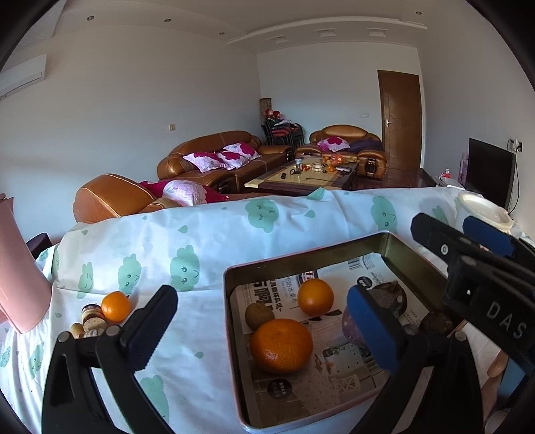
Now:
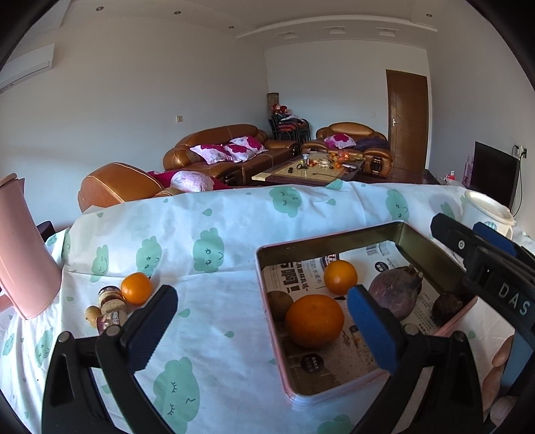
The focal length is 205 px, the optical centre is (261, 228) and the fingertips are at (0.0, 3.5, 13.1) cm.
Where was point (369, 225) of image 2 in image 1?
[352, 237]
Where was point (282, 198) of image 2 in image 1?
[258, 212]
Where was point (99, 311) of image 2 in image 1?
[82, 328]
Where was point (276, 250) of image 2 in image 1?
[246, 270]
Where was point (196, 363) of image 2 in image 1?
[167, 381]
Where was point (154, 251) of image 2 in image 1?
[134, 268]
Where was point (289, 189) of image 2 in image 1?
[266, 201]
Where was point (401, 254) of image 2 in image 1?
[387, 267]
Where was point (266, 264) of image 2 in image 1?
[238, 283]
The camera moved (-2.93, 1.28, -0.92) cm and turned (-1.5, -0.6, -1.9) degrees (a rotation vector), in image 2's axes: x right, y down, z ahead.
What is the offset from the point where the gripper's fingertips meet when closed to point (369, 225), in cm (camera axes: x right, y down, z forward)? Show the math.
Match in image 1: (352, 237)
Lens distortion: too large to triangulate
Estimated depth: about 26.0 cm
Right of the camera: about 15.2 cm
Down from the camera: about -0.5 cm
From the fingertips = (right, down, depth) - fingertips = (15.2, -0.5, 26.0) - (0.0, 3.5, 13.1) = (15.2, -4.0, 12.9) cm
Is that point where the fingertips would close? no
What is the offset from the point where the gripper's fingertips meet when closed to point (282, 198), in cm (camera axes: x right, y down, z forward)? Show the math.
Match in image 1: (258, 212)
Lens distortion: small
Without the rotation = (258, 212) rotated by (1.5, 0.6, 1.9) degrees = (261, 207)
Parallax in x = 261 - 282 = -21 px
Pixels from centre = 261 - 261 = 0 px
Depth = (focal length * move right - pixels from centre * move ahead) / parallax = (205 * (-2.93) - 0 * (-0.92)) / (-21) = (-600.65 - 0) / (-21) = -600.65 / (-21) = 28.6 cm
Right of the camera = (x - centre x) * depth / focal length = (282 - 261) * 28.6 / 205 = 2.9 cm
Down from the camera = (y - centre y) * depth / focal length = (198 - 228) * 28.6 / 205 = -4.2 cm
From the fingertips = (right, down, depth) - fingertips = (2.9, -4.2, 28.6) - (0.0, 3.5, 13.1) = (2.9, -7.7, 15.5) cm
Is that point where the fingertips would close? no
